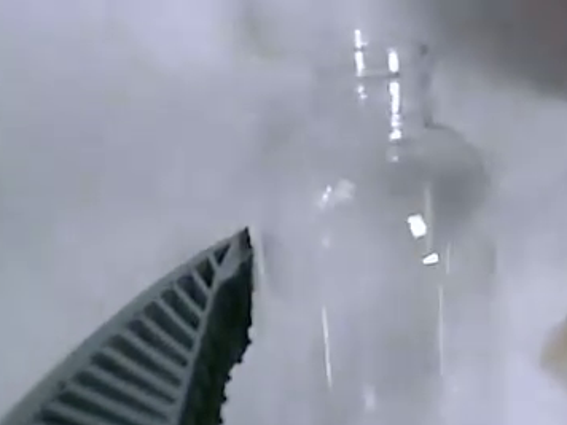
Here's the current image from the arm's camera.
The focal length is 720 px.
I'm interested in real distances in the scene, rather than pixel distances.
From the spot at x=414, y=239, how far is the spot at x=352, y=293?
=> 1.8 cm
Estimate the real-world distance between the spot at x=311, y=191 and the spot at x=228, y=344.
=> 4.1 cm
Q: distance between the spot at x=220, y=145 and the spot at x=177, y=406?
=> 6.1 cm
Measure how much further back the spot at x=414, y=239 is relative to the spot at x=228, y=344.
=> 3.2 cm
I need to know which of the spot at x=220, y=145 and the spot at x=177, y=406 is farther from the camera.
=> the spot at x=220, y=145
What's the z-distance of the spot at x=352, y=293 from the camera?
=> 15.4 cm
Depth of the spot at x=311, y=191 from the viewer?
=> 14.5 cm
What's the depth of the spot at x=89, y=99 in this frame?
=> 14.2 cm
